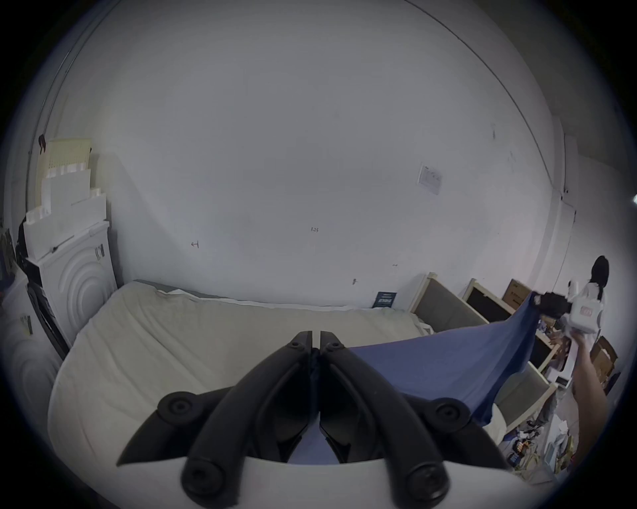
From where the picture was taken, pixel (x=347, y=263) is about 1133 millimetres away.
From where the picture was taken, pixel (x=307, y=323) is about 951 millimetres away.
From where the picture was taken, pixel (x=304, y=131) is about 802 millimetres away.
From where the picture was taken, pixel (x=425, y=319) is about 1183 millimetres away.
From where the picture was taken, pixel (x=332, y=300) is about 1208 millimetres away.
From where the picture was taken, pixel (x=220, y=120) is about 684 millimetres away.
